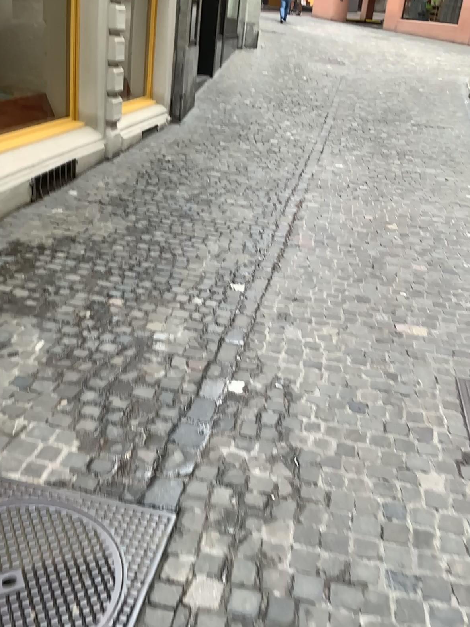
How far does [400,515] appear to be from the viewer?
2291 millimetres

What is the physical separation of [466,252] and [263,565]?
3439 millimetres

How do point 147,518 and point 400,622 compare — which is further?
point 147,518

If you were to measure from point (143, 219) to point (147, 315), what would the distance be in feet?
4.78

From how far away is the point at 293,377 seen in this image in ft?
10.1

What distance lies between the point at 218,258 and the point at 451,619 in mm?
2892

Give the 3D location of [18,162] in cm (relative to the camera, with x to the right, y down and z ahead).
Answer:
(-167, -116, 490)

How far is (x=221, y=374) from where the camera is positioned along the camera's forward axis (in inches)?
121

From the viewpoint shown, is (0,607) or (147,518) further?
(147,518)

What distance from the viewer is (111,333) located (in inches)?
131

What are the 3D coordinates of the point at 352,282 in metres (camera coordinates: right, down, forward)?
(0.78, -0.21, 4.17)

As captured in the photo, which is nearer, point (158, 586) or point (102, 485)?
point (158, 586)

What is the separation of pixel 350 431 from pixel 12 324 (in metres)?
1.81

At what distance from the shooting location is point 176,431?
2.64m

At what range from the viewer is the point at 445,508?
234 cm

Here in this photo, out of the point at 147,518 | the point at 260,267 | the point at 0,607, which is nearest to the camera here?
the point at 0,607

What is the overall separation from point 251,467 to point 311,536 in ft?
1.28

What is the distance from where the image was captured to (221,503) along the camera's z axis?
2280mm

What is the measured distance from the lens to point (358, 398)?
9.70 ft

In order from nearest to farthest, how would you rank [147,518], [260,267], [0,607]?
[0,607]
[147,518]
[260,267]

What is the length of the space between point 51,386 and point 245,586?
131cm

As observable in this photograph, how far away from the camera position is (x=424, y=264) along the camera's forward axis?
452 cm

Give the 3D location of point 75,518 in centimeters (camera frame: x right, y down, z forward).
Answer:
(-53, 67, 214)
